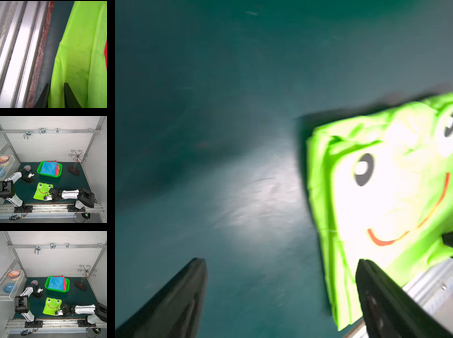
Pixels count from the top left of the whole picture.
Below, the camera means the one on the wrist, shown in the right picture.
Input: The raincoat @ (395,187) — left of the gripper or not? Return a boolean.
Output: False
